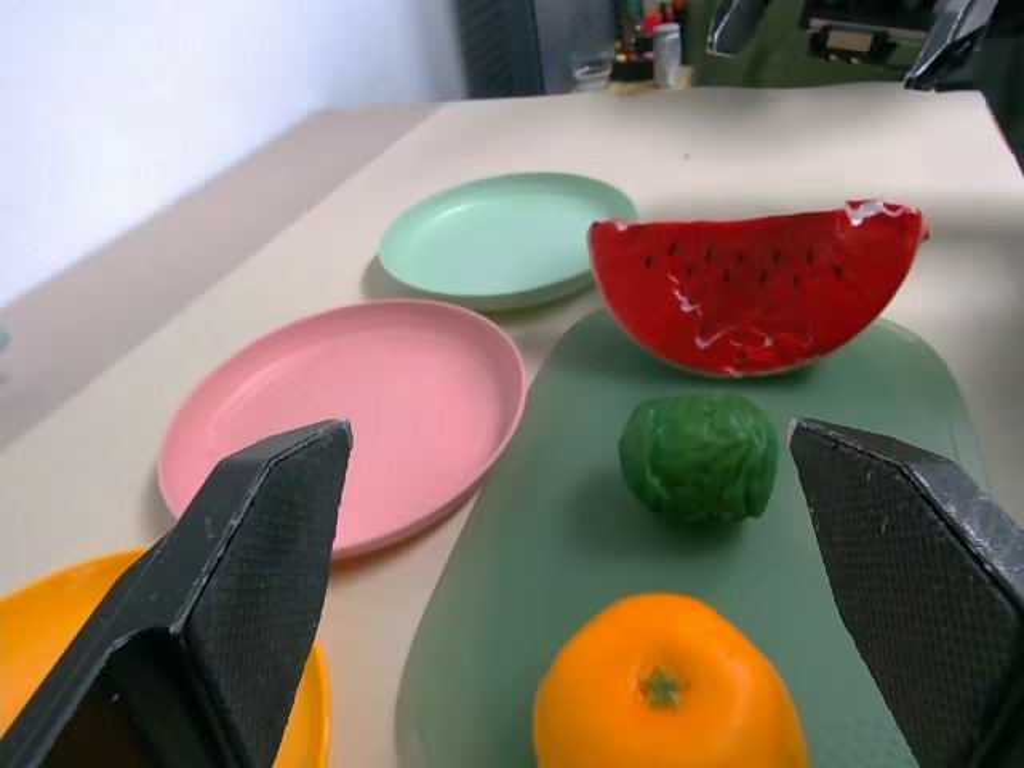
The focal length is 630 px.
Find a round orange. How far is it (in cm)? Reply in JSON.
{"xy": [660, 684], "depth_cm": 15.7}
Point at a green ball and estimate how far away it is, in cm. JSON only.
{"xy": [698, 455], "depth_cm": 22.9}
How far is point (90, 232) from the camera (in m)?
0.67
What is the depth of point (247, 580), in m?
0.07
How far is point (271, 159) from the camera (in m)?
0.78
